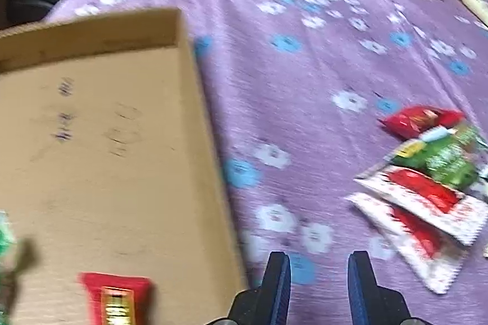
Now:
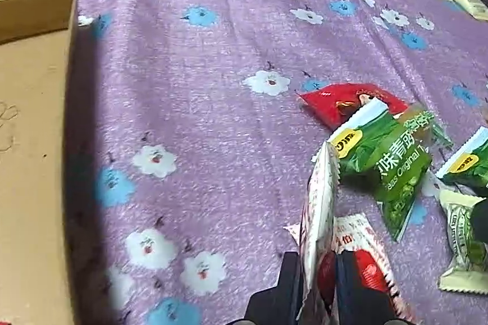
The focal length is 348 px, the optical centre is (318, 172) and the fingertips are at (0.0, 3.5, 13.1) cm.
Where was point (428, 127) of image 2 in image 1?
[473, 138]
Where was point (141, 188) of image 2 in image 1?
[266, 175]
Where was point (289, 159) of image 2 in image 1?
[372, 159]
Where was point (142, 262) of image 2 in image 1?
[272, 227]
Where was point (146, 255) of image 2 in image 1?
[275, 222]
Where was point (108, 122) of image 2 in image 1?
[229, 124]
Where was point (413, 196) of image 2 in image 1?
[459, 190]
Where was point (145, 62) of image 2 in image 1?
[251, 79]
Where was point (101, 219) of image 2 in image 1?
[233, 196]
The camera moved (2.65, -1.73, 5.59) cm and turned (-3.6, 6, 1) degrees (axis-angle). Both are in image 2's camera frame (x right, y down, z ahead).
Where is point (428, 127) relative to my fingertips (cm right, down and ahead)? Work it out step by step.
In image 1: (473, 138)
Lens distortion: too large to triangulate
Estimated depth ≈ 19.7 cm
Right of the camera ≈ 6.6 cm
Down from the camera ≈ -2.7 cm
From the fingertips = (right, down, depth) - fingertips = (6.6, -2.7, 19.7) - (0.0, 3.5, 13.1) = (6.6, -6.2, 6.6) cm
If I closed now, would that point be between the fingertips? no
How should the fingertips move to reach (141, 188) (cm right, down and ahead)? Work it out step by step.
In image 1: (266, 175)
Lens distortion: too large to triangulate
Estimated depth ≈ 13.9 cm
Right of the camera ≈ -7.8 cm
Down from the camera ≈ 0.7 cm
From the fingertips = (right, down, depth) - fingertips = (-7.8, 0.7, 13.9) - (0.0, 3.5, 13.1) = (-7.8, -2.8, 0.8) cm
If I closed now, would that point be between the fingertips? no
